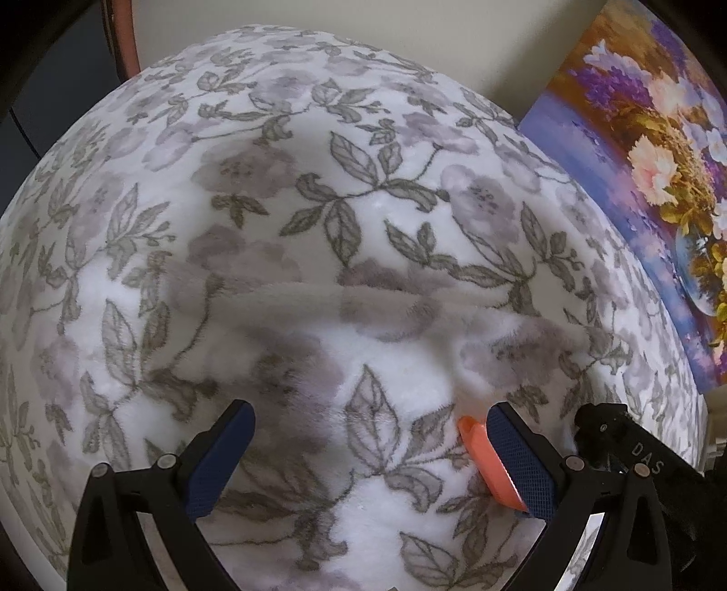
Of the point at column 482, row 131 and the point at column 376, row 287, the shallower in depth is the point at column 376, row 287.
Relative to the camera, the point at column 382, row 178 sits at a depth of 16.6 cm.
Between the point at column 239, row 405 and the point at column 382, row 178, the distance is 15.5 cm.
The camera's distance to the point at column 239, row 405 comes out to 9.7 cm.
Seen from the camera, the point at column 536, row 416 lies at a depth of 14.3 cm.
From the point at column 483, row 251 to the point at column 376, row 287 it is 7.8 cm.
